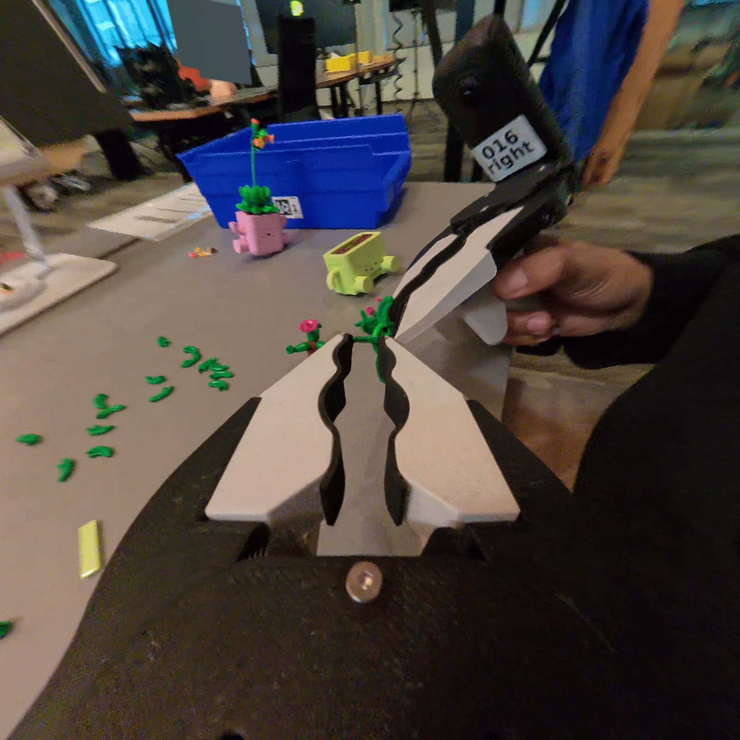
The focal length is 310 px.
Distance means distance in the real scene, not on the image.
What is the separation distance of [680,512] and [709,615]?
3.6cm

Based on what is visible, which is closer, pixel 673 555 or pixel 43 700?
pixel 43 700

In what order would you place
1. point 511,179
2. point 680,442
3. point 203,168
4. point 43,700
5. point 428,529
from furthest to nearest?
point 203,168 → point 511,179 → point 680,442 → point 428,529 → point 43,700

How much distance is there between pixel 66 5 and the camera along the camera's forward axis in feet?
12.437

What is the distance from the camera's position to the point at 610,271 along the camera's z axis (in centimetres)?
19.1

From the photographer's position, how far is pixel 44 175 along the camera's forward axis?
0.347 meters

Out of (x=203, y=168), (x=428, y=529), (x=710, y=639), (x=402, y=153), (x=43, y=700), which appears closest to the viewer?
(x=43, y=700)

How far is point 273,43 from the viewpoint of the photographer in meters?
2.759

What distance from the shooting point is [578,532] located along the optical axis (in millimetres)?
61

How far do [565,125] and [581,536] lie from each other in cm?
200.9

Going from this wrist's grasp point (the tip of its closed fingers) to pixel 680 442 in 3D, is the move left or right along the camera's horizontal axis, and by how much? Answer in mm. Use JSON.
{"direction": "right", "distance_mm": 148}

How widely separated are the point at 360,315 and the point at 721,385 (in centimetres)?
24.5

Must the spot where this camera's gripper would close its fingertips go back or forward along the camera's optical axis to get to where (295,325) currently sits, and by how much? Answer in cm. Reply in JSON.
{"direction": "forward", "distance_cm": 15.3}

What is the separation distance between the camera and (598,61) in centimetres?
133.4

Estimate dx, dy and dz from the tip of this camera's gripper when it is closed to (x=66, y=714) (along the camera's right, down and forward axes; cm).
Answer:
(-3.9, 5.9, -11.2)

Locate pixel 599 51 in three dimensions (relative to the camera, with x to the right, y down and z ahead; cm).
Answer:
(97.2, -134.9, 131.3)

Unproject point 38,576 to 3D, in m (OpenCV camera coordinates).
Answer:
(-0.181, 0.113, 0.170)

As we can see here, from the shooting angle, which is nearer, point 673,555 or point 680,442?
point 673,555

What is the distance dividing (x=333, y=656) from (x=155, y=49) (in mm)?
2805

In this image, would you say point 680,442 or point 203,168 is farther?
point 203,168

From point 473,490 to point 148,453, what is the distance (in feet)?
0.773

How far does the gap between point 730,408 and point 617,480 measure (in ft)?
0.187

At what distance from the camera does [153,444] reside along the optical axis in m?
0.223

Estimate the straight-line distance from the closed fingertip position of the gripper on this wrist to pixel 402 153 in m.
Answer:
0.510

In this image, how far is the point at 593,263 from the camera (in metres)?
0.187

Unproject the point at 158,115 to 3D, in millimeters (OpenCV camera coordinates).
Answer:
(-1237, -1485, 1814)

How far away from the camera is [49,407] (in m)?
0.260
